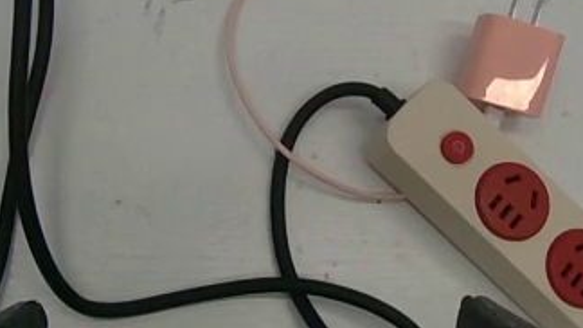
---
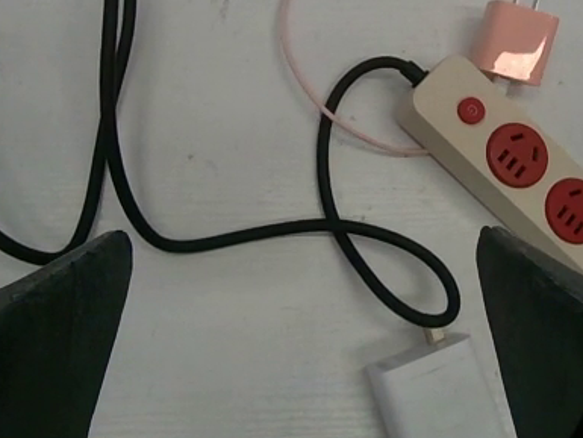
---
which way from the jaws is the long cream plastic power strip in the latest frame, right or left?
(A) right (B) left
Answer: (A) right
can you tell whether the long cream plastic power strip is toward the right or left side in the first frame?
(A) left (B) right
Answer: (B) right
